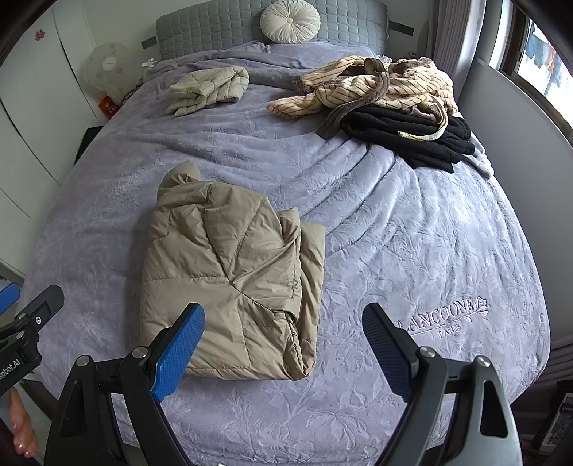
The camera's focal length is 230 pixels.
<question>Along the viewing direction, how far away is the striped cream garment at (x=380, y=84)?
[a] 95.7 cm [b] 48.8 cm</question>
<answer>b</answer>
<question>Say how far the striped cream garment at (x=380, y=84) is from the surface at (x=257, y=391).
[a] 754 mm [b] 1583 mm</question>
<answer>a</answer>
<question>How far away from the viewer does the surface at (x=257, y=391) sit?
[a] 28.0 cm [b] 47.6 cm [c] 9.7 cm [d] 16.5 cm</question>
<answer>a</answer>
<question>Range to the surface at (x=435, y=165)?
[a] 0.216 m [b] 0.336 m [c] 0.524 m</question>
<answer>c</answer>
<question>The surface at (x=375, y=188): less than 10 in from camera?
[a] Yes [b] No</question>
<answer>b</answer>
